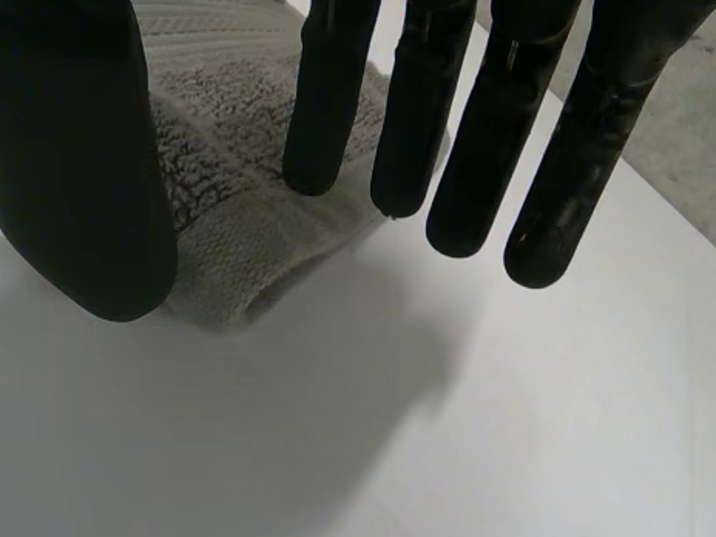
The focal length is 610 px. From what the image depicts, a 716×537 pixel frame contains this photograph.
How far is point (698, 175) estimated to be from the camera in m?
0.572

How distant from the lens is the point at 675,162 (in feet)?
1.892

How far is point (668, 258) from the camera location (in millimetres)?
494

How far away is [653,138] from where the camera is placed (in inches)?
22.74

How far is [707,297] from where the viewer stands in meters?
0.492

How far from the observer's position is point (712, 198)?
0.573m

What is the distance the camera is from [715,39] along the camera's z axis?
53.3cm
